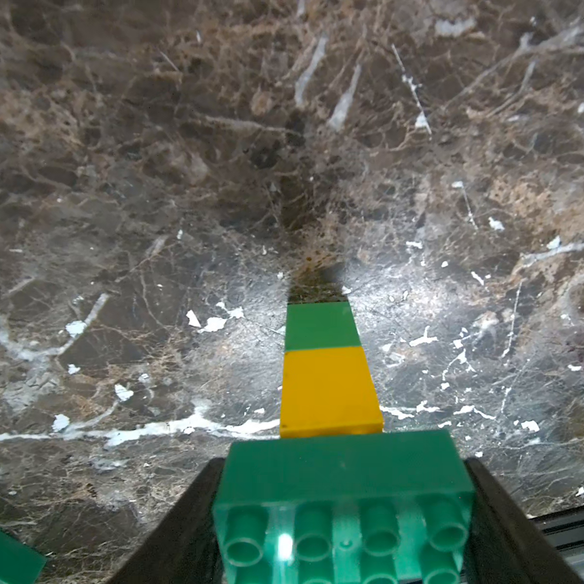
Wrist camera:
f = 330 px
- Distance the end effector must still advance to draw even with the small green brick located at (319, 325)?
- Close to 2.5 in.
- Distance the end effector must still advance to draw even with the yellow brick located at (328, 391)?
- Close to 1.0 in.
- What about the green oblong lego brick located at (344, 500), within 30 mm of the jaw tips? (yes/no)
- yes
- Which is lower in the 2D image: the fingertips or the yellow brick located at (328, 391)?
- In the 2D image, the fingertips appear lower than the yellow brick located at (328, 391).
